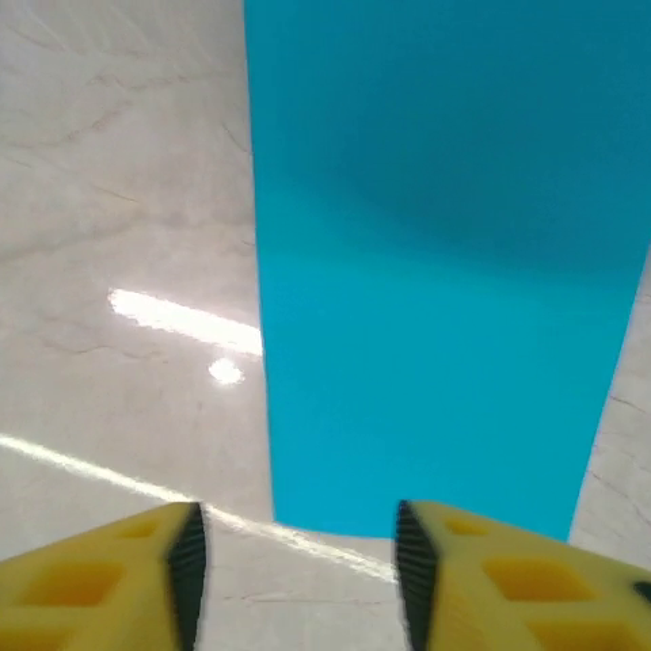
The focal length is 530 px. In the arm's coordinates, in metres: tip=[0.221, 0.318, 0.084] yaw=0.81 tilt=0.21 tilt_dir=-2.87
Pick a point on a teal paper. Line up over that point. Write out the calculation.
Teal paper: pixel (463, 155)
Going straight down, the gripper lands at: (342, 362)
Gap right in the image ≈ 0.030 m
Gap up in the image ≈ 0.059 m
Image right, in the arm's axes = (cos(yaw), sin(yaw)) = (cos(0.81), sin(0.81)) = (0.689, 0.724)
Image up, in the arm's axes = (-sin(yaw), cos(yaw)) = (-0.724, 0.689)
Move = gap right × image right + gap up × image up = 0.030 × (0.689, 0.724) + 0.059 × (-0.724, 0.689) = (-0.022, 0.062) m
Goal = tip + move = (0.221, 0.318) + (-0.022, 0.062) = (0.199, 0.380) m
Length of the move = √((-0.022)² + 0.062²) = 0.066 m
Lined up to begin with (within 0.02 m)? 0.066 ≥ 0.02, so no
